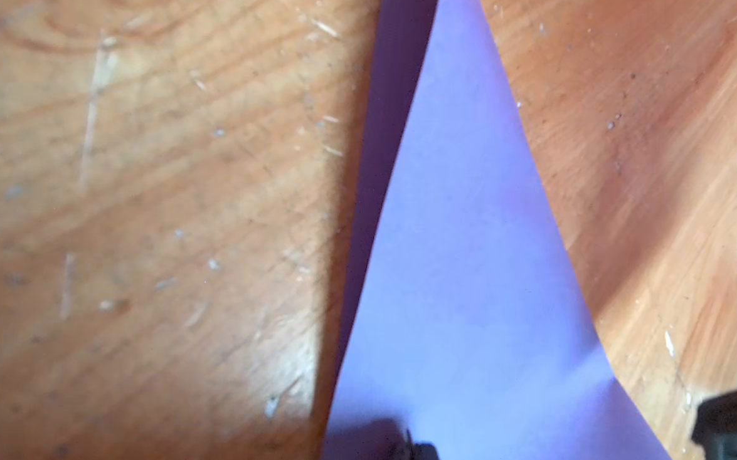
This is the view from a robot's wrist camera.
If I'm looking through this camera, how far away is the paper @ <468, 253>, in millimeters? 104 millimeters from the camera.
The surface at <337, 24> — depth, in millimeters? I'd estimate 87 millimeters.
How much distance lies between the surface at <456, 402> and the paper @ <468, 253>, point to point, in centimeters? About 3.4 centimeters, straight-line.
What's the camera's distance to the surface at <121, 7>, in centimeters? 6.9 centimeters.
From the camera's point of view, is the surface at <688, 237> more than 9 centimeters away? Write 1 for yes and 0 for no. 1
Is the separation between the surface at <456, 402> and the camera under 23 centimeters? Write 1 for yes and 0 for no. 1
